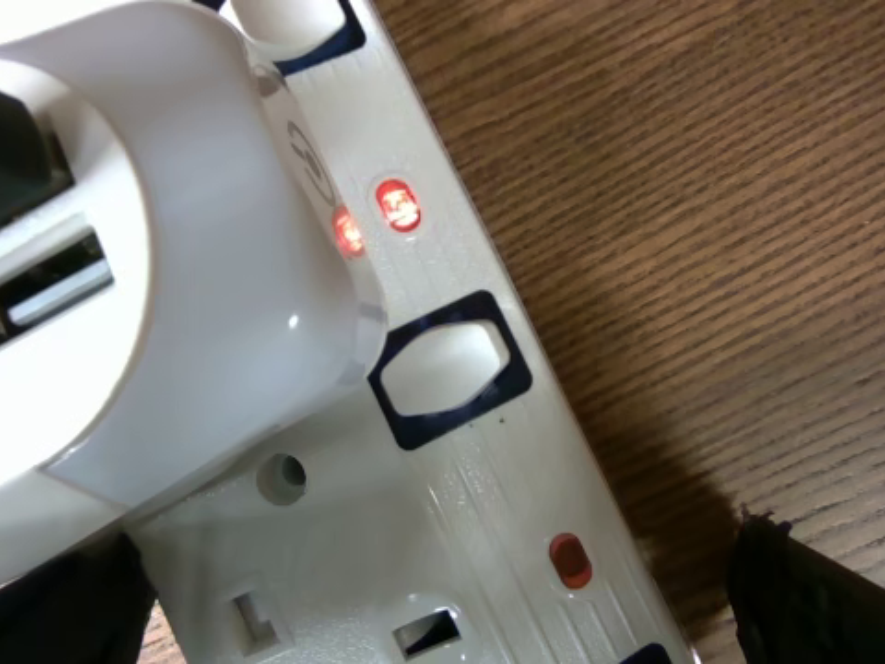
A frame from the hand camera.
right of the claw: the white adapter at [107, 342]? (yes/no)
No.
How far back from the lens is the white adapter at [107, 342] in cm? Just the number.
4.9
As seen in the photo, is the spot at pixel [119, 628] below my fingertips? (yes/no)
Yes.
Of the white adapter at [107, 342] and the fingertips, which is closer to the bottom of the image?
The fingertips.
